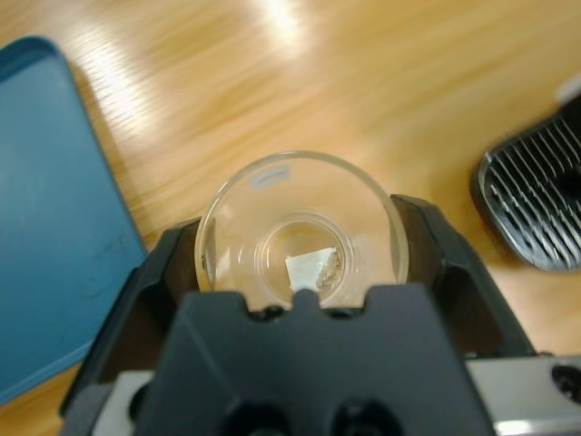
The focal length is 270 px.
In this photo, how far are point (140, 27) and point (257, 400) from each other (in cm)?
26.7

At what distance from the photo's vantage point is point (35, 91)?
19.5 cm

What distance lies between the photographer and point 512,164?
151 mm

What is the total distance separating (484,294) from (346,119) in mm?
149

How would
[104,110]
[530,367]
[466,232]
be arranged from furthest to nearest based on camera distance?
1. [104,110]
2. [466,232]
3. [530,367]

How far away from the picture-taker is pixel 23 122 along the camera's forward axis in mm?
192

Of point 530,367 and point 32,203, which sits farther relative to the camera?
point 32,203

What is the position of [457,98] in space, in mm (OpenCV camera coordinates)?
(110, -93, 183)

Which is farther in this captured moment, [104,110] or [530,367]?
[104,110]

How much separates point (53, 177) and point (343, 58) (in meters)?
0.22

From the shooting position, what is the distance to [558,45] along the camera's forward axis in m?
0.19

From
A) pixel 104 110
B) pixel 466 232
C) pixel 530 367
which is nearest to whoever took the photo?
pixel 530 367

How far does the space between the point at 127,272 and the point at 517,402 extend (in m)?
0.19

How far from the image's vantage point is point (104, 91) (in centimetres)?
19.5

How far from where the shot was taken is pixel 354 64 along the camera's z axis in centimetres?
19.0

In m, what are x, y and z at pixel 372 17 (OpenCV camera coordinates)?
(0.055, -0.158, 0.194)

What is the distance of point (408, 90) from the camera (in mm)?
185

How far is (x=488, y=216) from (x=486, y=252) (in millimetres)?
29

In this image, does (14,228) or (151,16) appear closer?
(14,228)

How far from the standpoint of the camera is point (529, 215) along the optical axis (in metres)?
0.15

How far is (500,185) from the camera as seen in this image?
0.490 feet

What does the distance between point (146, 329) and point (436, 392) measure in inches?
2.92

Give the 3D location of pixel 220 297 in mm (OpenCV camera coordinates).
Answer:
(-17, 14, 60)
